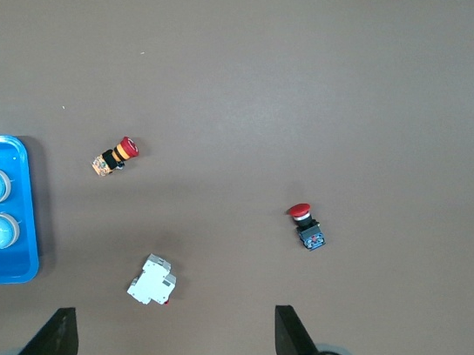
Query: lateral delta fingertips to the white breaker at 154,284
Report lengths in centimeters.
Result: 6.2 left
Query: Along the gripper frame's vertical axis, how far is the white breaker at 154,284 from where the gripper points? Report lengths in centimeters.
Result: 15.6 down
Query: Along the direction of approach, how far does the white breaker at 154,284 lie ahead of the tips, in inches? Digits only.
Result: 16.4
